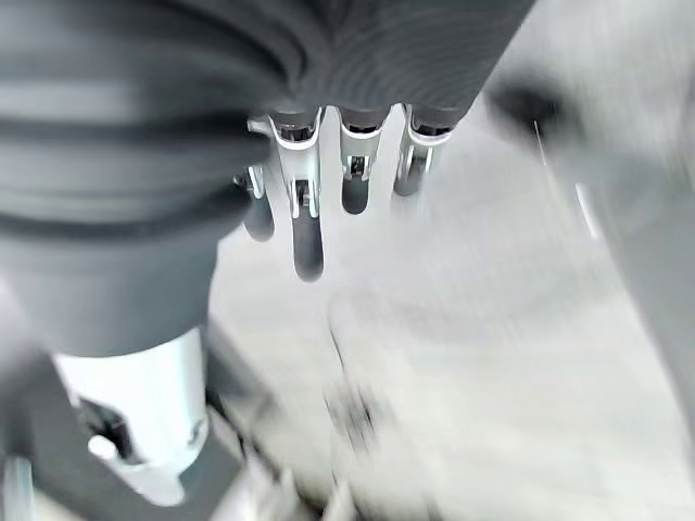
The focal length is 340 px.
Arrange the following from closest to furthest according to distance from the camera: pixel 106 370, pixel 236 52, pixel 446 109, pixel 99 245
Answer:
pixel 236 52, pixel 99 245, pixel 446 109, pixel 106 370

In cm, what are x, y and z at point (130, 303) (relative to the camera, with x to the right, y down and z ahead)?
(-5.7, 0.8, 9.8)

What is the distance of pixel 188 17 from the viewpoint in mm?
44

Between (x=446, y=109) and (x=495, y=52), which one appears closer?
(x=495, y=52)

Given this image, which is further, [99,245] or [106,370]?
[106,370]

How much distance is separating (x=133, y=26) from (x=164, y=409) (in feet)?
0.591

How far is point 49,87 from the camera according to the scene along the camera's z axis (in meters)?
0.040

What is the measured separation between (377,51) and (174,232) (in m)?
0.052

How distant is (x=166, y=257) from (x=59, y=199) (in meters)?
0.037

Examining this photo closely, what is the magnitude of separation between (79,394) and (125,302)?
119 mm

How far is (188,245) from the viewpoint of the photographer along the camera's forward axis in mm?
67

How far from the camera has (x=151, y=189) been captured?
0.177 ft

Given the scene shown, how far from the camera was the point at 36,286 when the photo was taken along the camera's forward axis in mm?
75

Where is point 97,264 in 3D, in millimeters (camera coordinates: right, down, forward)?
(-52, -3, 77)

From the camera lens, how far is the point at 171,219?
6.1 centimetres

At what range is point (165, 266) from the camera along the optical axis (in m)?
0.092

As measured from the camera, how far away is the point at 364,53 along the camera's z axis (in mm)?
66

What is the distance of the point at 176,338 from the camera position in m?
0.136

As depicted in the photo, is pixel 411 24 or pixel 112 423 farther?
pixel 112 423

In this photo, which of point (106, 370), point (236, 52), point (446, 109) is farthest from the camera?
point (106, 370)

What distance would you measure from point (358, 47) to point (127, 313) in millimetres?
92

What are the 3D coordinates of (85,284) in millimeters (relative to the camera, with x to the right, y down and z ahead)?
(-59, 2, 83)
